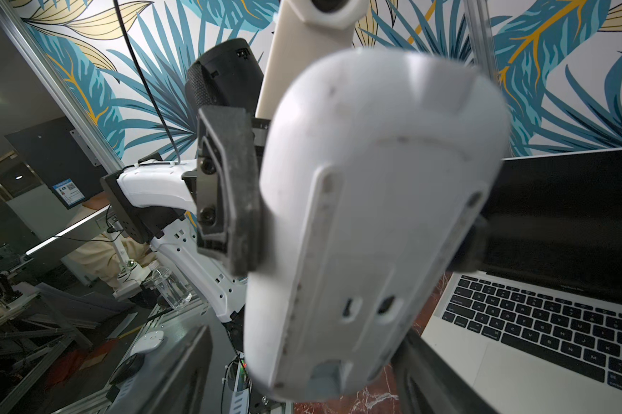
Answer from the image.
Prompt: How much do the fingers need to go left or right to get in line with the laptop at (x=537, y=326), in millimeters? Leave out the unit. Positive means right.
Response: 337

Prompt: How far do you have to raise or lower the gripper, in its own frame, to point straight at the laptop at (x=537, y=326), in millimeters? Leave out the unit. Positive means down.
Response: 216

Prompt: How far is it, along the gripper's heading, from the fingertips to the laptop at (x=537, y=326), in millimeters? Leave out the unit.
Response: 171

